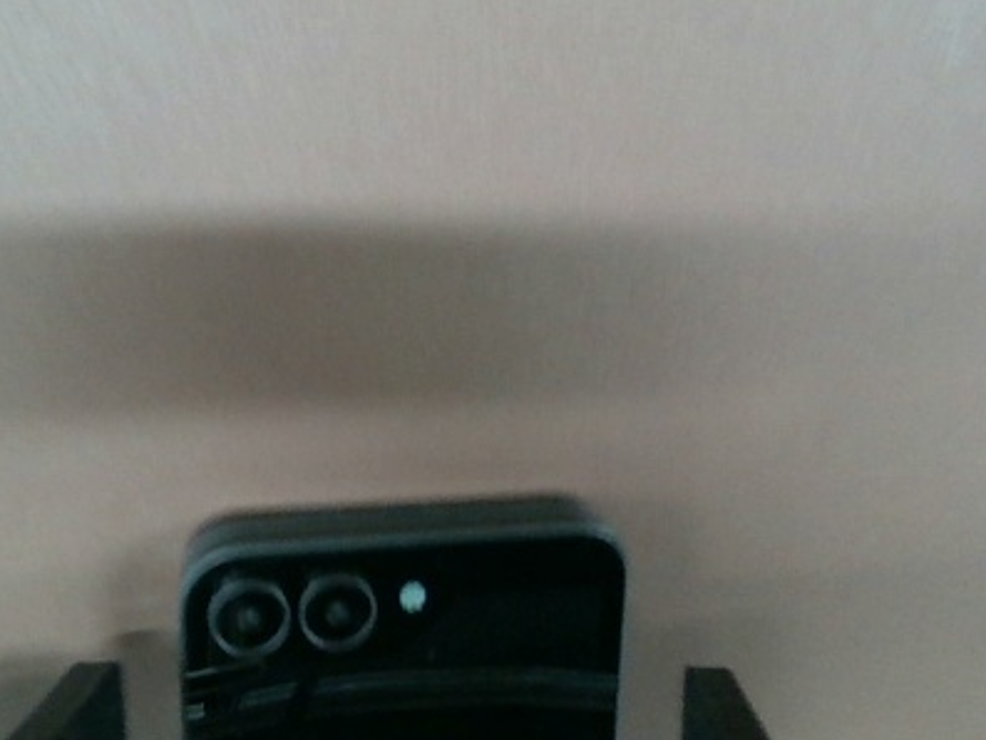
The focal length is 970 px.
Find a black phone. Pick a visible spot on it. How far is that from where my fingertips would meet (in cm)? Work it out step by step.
Where the fingertips would meet: pixel (404, 690), depth ≈ 16.4 cm
Black phone: pixel (398, 669), depth ≈ 15.1 cm
Ahead = object depth - fingertip depth = 15.1 - 16.4 = -1.3 cm
Right of the fingertips ≈ 0.0 cm
Down from the fingertips ≈ -0.8 cm
Distance = √(ahead² + right² + down²) = √((-1.3)² + 0.0² + (-0.8)²) = 1.5 cm
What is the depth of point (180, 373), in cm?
15.2
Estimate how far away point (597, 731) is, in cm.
16.2
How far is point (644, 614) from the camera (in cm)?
18.0
